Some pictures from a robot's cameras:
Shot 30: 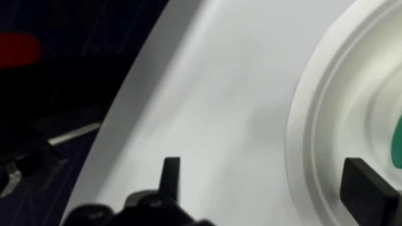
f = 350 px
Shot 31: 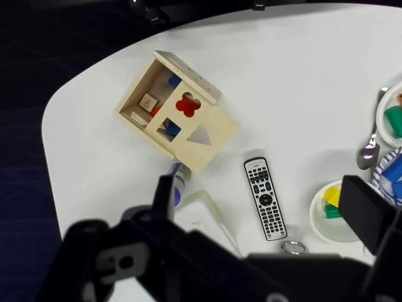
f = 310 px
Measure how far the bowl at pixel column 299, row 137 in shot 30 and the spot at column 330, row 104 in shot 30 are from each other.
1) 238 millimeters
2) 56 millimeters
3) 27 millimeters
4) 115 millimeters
3)
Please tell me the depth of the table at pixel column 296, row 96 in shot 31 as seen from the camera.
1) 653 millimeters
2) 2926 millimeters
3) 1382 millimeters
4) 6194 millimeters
1)
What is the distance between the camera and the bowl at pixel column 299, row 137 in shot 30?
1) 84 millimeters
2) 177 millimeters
2)
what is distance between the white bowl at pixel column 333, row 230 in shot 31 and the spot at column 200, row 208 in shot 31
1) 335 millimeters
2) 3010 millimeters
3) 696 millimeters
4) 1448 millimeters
1)
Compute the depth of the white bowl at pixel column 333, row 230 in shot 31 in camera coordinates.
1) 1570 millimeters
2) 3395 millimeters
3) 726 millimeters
3)
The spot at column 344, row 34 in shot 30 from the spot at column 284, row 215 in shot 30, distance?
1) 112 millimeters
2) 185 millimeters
1)
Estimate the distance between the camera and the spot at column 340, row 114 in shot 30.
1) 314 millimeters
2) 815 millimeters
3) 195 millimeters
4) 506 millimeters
3)
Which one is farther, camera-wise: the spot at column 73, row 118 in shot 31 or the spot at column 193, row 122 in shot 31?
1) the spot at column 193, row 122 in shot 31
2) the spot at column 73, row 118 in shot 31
2)
